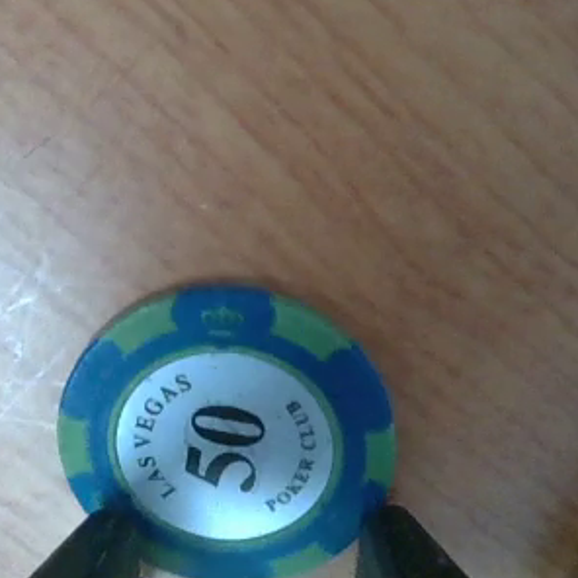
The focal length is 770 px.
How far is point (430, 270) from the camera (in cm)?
8.4
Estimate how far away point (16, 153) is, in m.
0.082
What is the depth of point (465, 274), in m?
0.083
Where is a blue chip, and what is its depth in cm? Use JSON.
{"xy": [223, 412], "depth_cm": 8.7}
